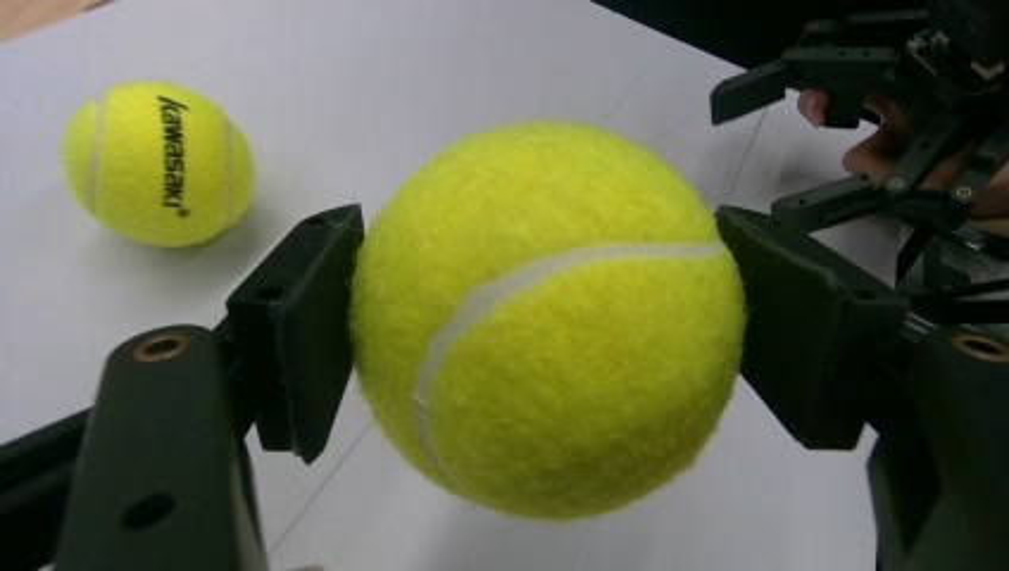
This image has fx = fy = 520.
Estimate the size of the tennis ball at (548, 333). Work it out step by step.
Real size: about 6.6 cm
Endpoints: (548, 122), (548, 517)
Size in pixels = 517 - 122 = 395 px
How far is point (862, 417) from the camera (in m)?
0.08
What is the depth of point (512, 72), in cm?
35.9
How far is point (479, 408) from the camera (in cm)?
7.7
